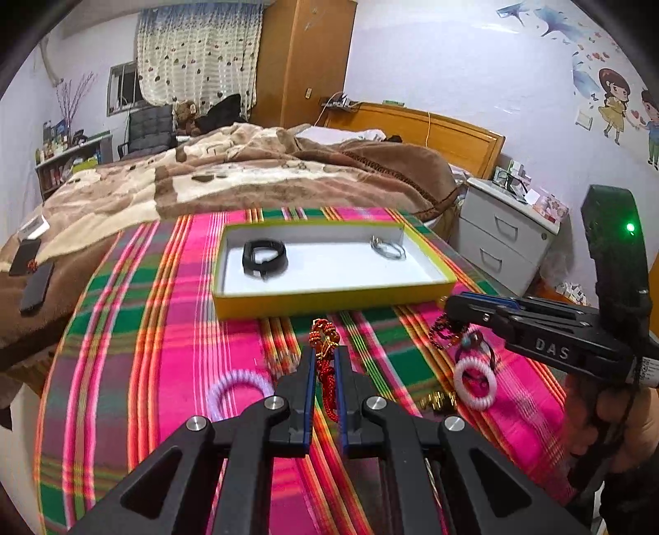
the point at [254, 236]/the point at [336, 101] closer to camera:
the point at [254, 236]
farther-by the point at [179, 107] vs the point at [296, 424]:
1526 mm
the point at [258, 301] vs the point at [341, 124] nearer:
the point at [258, 301]
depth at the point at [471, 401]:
186 mm
